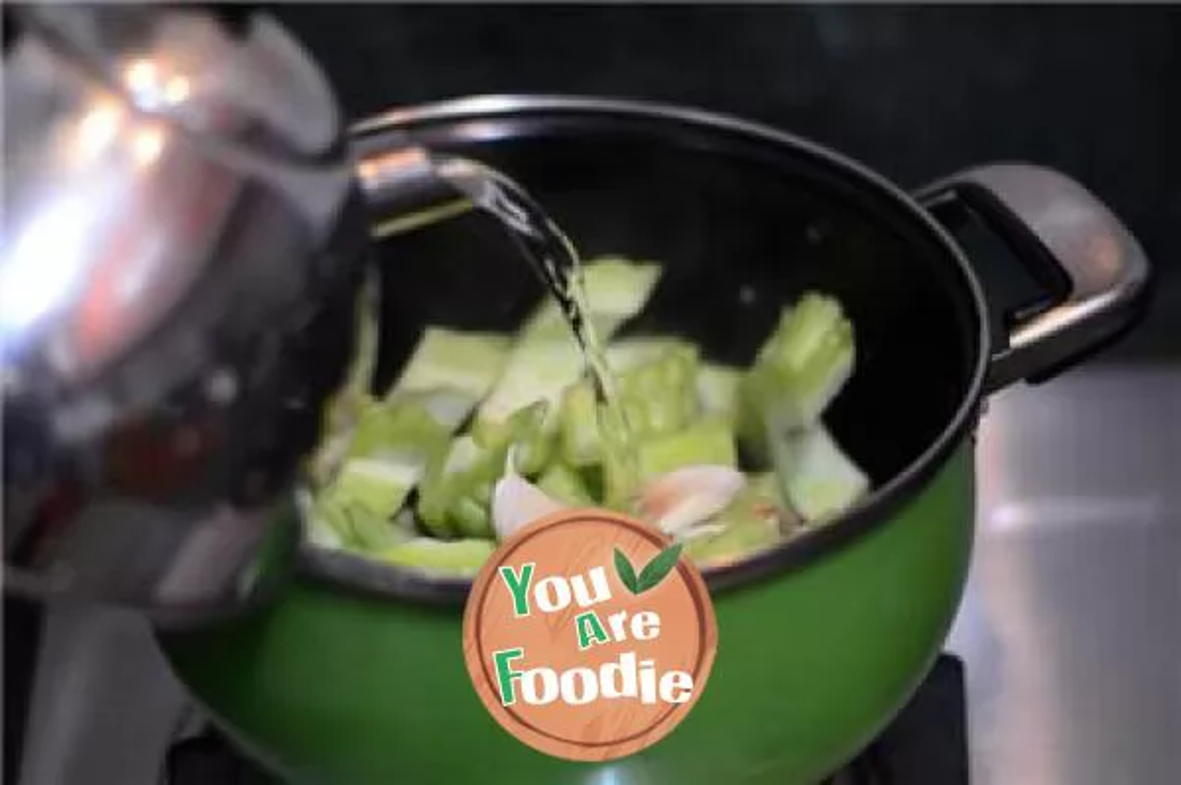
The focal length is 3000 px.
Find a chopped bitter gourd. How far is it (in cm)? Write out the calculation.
Position in the image: (556, 339)
Endpoints: (479, 418), (652, 264)
Apparent size = sqrt((652 - 479)^2 + (418 - 264)^2) = 232 px
Real size ≈ 7.1 cm
Depth = focal length * real size / apparent size = 3000 * 7.1 / 232 = 91.8 cm
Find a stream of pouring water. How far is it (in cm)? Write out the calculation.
Position in the image: (567, 298)
Endpoints: (489, 168), (638, 475)
Apparent size = sqrt((638 - 489)^2 + (475 - 168)^2) = 341 px
Real size ≈ 9.7 cm
Depth = focal length * real size / apparent size = 3000 * 9.7 / 341 = 85.3 cm
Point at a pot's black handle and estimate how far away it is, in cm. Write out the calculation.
Position in the image: (1052, 256)
Endpoints: (993, 166), (1101, 347)
Apparent size = sqrt((1101 - 993)^2 + (347 - 166)^2) = 211 px
Real size ≈ 5.9 cm
Depth = focal length * real size / apparent size = 3000 * 5.9 / 211 = 83.9 cm
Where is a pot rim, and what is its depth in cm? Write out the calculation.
Position in the image: (782, 549)
Endpoints: (304, 543), (989, 355)
Apparent size = sqrt((989 - 304)^2 + (543 - 355)^2) = 710 px
Real size ≈ 17.6 cm
Depth = focal length * real size / apparent size = 3000 * 17.6 / 710 = 74.4 cm
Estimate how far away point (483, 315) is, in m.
0.957
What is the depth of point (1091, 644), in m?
0.928
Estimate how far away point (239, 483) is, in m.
0.673
